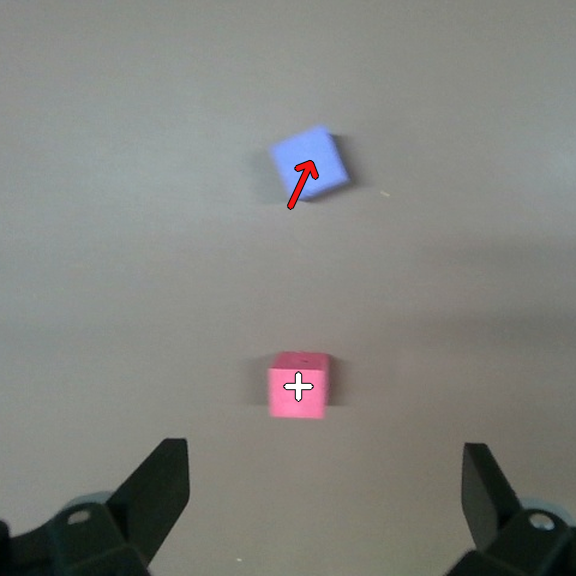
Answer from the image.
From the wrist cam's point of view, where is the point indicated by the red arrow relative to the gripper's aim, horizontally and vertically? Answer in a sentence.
You point straight at the point indicated by the red arrow after moving 3.7cm left and 16.7cm up.

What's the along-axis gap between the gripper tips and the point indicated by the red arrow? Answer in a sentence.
The gripper's remaining advance to be level with the point indicated by the red arrow is 33.1cm.

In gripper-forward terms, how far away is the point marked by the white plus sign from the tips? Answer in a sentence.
The gripper's remaining advance to be level with the point marked by the white plus sign is 35.7cm.

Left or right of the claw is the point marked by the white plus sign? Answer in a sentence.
To center on the point marked by the white plus sign, the arm must translate left.

